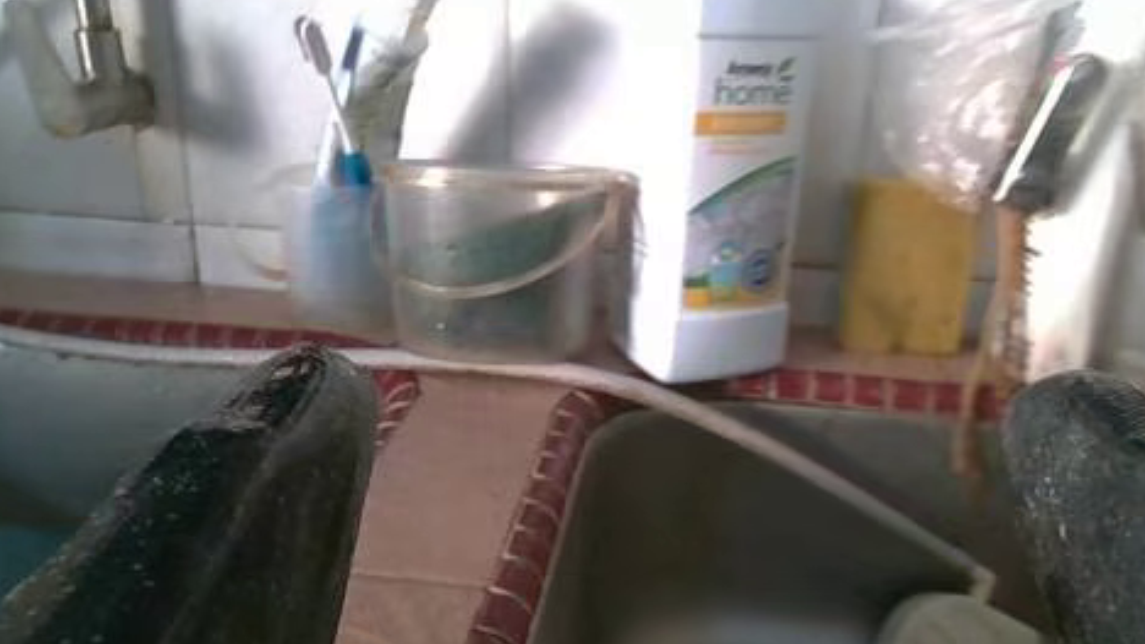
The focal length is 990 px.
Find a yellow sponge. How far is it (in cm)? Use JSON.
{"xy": [901, 263], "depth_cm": 50.9}
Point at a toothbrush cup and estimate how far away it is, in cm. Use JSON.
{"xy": [336, 214], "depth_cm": 50.2}
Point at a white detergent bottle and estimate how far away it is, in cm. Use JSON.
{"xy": [732, 187], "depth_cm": 44.6}
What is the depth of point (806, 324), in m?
0.550
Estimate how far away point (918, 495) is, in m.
0.495
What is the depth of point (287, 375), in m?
0.088
